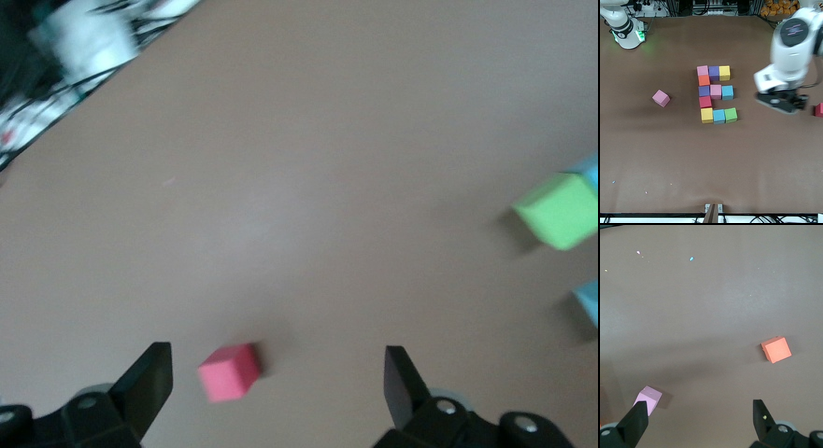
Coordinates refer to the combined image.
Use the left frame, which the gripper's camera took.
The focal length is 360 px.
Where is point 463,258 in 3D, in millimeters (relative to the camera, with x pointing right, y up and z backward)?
(211, -41, -473)

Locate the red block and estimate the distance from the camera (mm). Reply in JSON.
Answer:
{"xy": [230, 372], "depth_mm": 532}

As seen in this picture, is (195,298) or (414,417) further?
(195,298)

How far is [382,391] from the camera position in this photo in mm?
532

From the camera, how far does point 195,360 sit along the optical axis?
615 mm

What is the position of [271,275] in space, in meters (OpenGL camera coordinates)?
(-0.046, -0.071, -0.551)

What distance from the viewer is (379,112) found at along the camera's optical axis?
472mm

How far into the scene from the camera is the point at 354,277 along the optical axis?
20.31 inches

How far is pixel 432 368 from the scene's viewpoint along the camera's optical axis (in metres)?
0.506

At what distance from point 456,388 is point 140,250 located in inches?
21.00

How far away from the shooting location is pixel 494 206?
17.84 inches

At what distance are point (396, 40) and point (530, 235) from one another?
0.297 metres

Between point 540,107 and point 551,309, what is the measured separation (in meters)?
0.250

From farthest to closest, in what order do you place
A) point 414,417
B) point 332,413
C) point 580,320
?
point 332,413, point 580,320, point 414,417

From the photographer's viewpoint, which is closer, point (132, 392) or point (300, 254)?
point (132, 392)

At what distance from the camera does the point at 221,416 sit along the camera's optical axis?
620mm

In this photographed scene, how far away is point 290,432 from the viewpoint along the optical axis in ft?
1.924

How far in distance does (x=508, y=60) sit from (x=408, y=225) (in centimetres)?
22.7
